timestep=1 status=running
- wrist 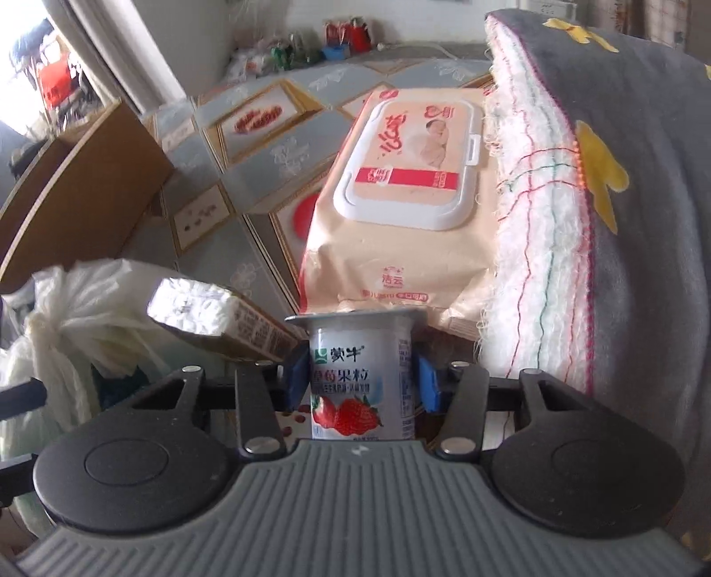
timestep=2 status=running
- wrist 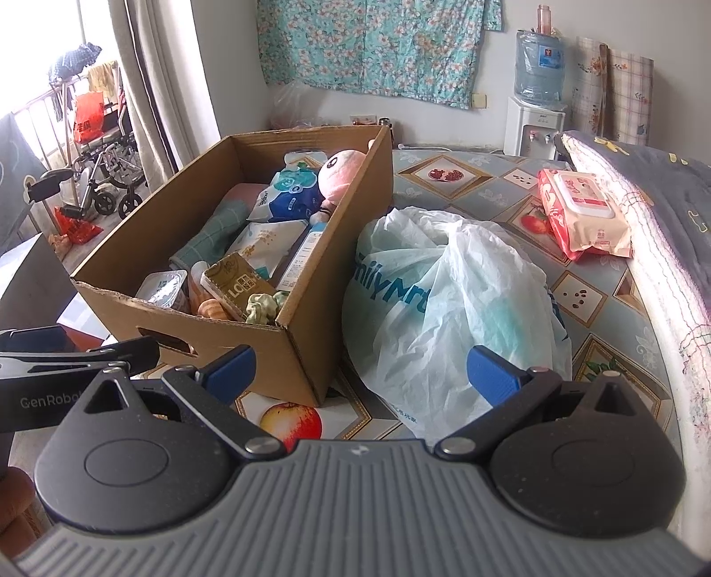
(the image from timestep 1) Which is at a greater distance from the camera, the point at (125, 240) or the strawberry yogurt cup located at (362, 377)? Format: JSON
{"value": "point at (125, 240)"}
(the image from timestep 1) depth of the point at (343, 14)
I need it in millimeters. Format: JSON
{"value_mm": 1329}
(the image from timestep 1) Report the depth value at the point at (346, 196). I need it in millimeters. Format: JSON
{"value_mm": 191}
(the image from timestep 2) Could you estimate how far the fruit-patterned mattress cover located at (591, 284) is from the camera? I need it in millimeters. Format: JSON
{"value_mm": 347}
